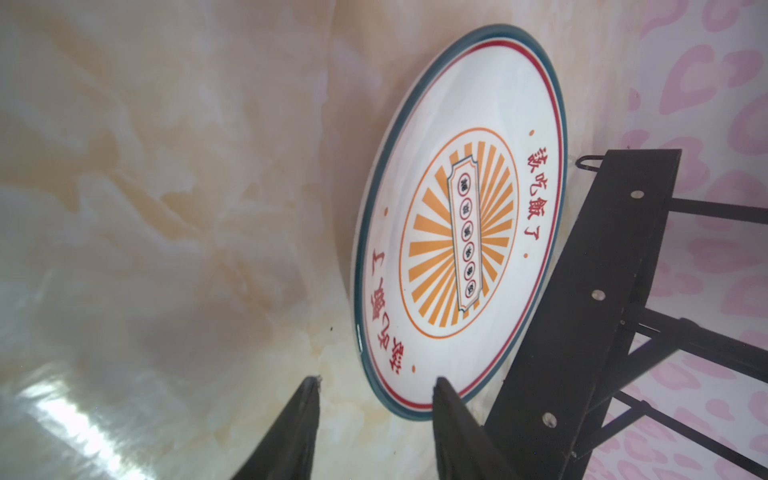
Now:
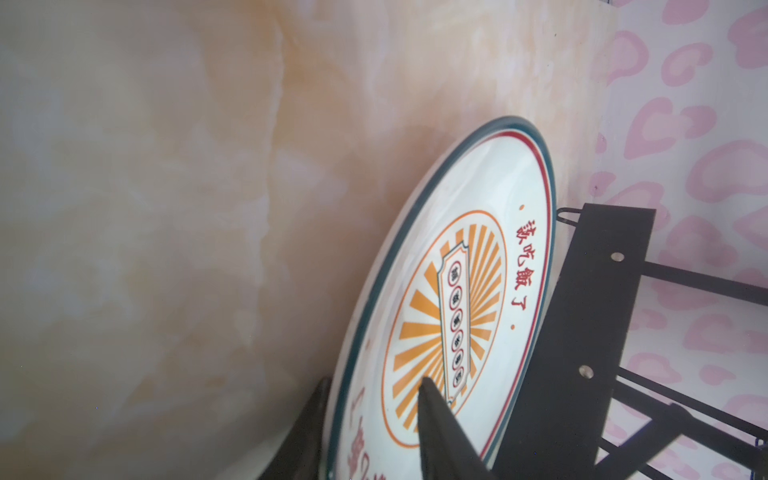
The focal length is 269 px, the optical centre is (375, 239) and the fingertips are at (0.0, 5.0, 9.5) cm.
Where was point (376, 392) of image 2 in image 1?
[394, 265]
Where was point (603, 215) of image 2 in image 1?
[625, 158]
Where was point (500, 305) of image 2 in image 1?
[512, 233]
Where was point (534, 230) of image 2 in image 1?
[545, 158]
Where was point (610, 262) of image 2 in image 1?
[630, 200]
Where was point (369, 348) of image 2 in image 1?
[386, 215]
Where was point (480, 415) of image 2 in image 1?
[492, 331]
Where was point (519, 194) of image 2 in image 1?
[528, 118]
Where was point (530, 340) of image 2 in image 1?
[542, 272]
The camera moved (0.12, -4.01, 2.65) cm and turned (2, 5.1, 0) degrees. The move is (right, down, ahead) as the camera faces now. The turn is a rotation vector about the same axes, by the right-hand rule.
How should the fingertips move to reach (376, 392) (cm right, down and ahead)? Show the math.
Match in image 1: (394, 265)
Lens distortion: small
With the camera's turn undone = (394, 265) rotated by (-2, -5.1, 0) degrees = (370, 274)
Disparity in y = 274 − 392 = -118 px
Pixels from centre = 274 − 239 = 35 px
Depth = (focal length × move down − pixels from centre × move ahead) ÷ disparity = (269 × (-4.01) − 35 × 2.65) ÷ (-118) = (-1078.69 − 92.75) ÷ (-118) = -1171.44 ÷ (-118) = 9.9 cm
Right of the camera ≈ 0.1 cm
Down from the camera ≈ 5.3 cm
From the fingertips = (right, down, depth) − fingertips = (0.1, 5.3, 9.9) − (0.0, 5.0, 9.5) = (0.1, 0.3, 0.4) cm
Between the fingers? yes
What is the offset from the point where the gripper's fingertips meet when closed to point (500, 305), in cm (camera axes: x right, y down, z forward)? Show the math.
Match in image 1: (512, 233)
Lens distortion: small
With the camera's turn undone = (512, 233) rotated by (-2, -5.1, 0) degrees = (483, 242)
Disparity in y = 242 − 305 = -63 px
Pixels from centre = 242 − 239 = 3 px
Depth = (focal length × move down − pixels from centre × move ahead) ÷ disparity = (269 × (-4.01) − 3 × 2.65) ÷ (-63) = (-1078.69 − 7.95) ÷ (-63) = -1086.64 ÷ (-63) = 17.2 cm
Right of the camera ≈ 8.1 cm
Down from the camera ≈ 4.0 cm
From the fingertips = (right, down, depth) − fingertips = (8.1, 4.0, 17.2) − (0.0, 5.0, 9.5) = (8.1, -1.0, 7.7) cm
Between the fingers? no
